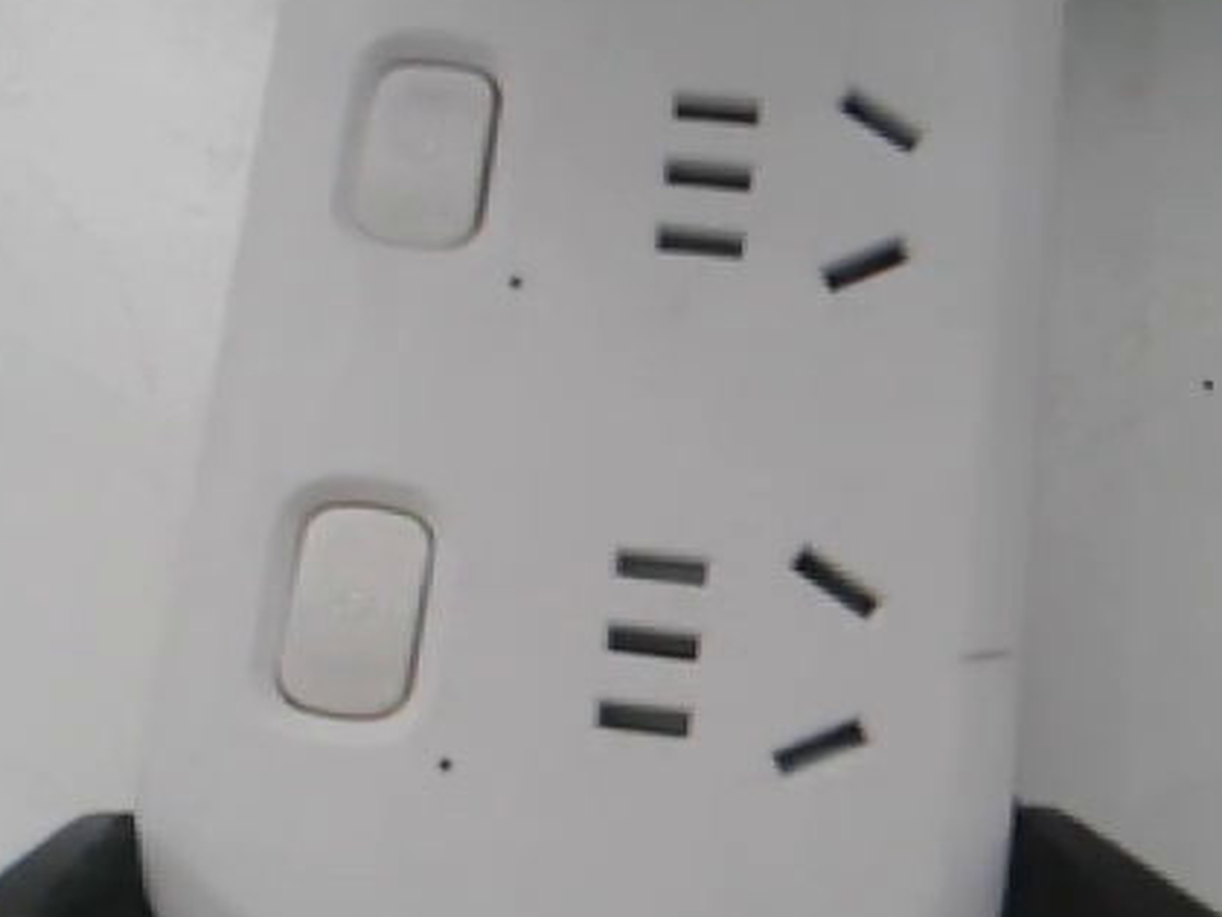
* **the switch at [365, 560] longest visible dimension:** 17 mm
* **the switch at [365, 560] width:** 10 mm
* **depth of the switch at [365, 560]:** 113 mm
